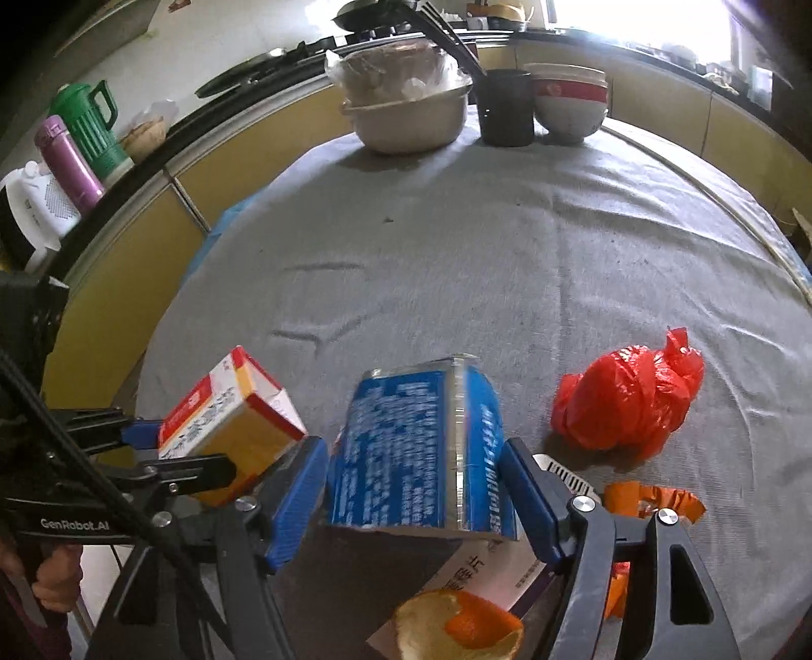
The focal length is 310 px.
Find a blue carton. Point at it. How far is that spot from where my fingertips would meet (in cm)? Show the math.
Where the fingertips would meet: pixel (413, 443), depth ≈ 12.9 cm
Blue carton: pixel (421, 443), depth ≈ 10.6 cm
Forward = object depth − fingertip depth = 10.6 − 12.9 = -2.3 cm
Right of the fingertips ≈ 0.3 cm
Down from the fingertips ≈ -0.7 cm
Straight-line distance = √(forward² + right² + down²) = √((-2.3)² + 0.3² + (-0.7)²) = 2.4 cm
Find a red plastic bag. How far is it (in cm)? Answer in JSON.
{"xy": [633, 397], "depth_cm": 9.9}
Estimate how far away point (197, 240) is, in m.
0.423
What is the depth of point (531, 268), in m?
0.203
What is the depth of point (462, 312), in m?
0.195
